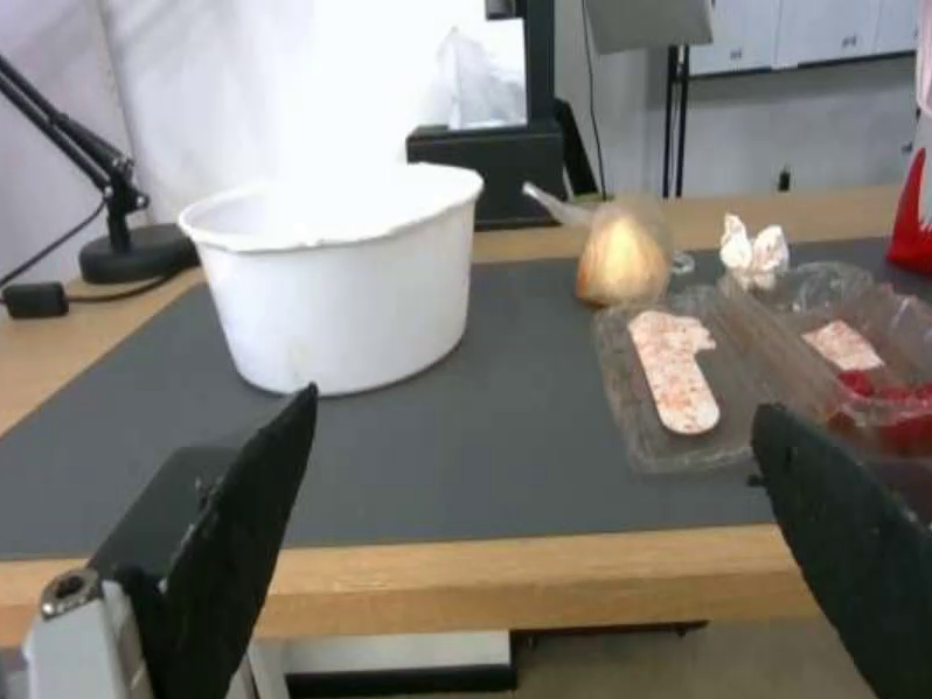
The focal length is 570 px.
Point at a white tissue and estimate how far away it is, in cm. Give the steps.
Position in the image: (756, 263)
Endpoints: (720, 249), (788, 260)
Apparent size = √((788 − 720)² + (260 − 249)²) = 69 px
Actual size ≈ 5.7 cm
Depth = focal length × actual size ÷ apparent size = 570 × 5.7 ÷ 69 = 47.1 cm
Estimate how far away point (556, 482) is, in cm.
30.7
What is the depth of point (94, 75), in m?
0.769
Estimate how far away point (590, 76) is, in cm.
282.7
